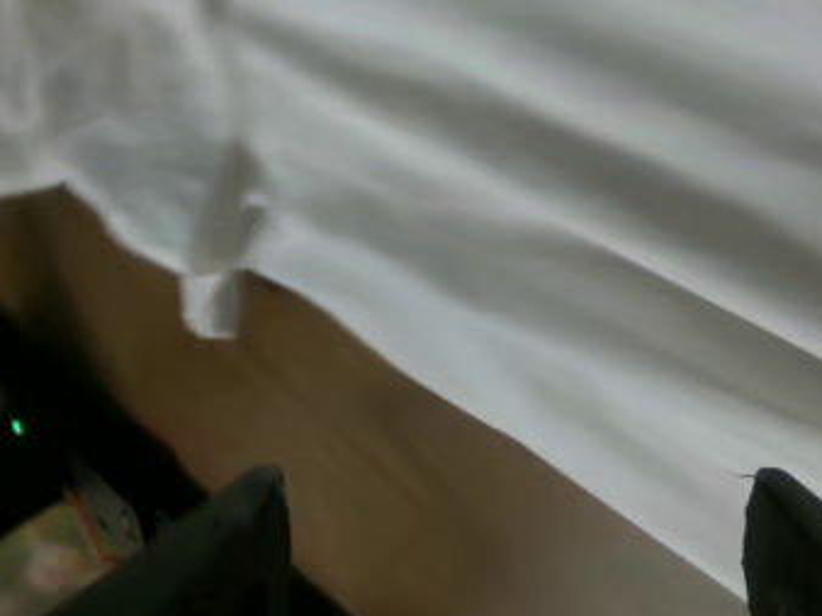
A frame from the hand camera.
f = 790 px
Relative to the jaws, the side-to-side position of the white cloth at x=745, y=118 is 1.5 in right.
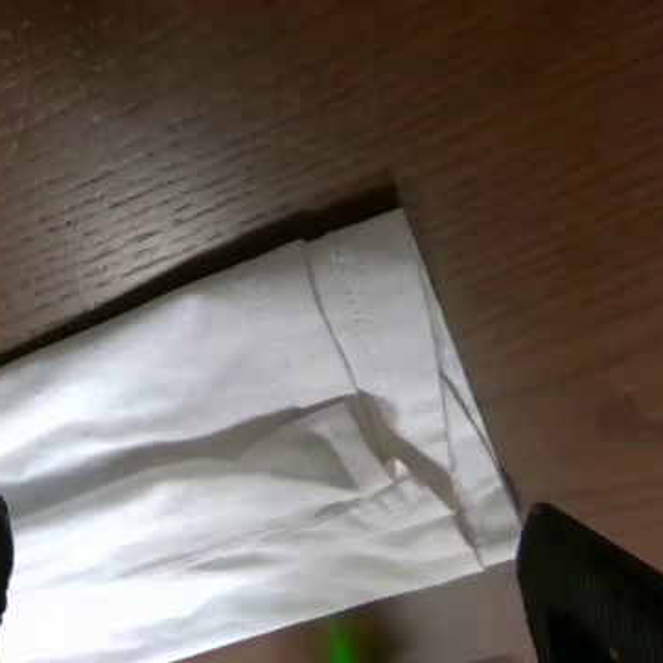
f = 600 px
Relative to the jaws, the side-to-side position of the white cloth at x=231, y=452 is 0.5 in left.
